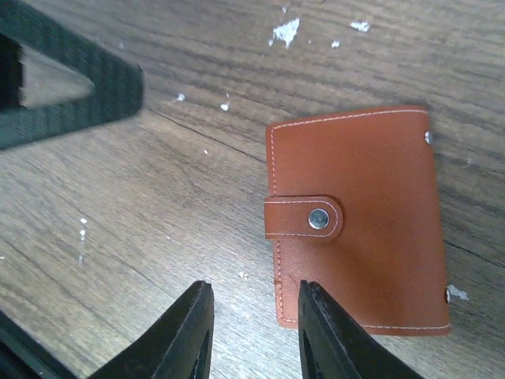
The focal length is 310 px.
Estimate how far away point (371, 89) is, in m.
0.167
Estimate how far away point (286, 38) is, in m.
0.185
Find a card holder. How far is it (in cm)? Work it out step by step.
Position in the image: (353, 227)
Edge pixels: (265, 235), (439, 218)
Apparent span = sqrt((439 - 265)**2 + (235 - 218)**2) = 175 px
True span ~ 8.1 cm
Depth = focal length * true span / apparent span = 310 * 8.1 / 175 = 14.3 cm
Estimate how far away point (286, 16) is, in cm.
18.7
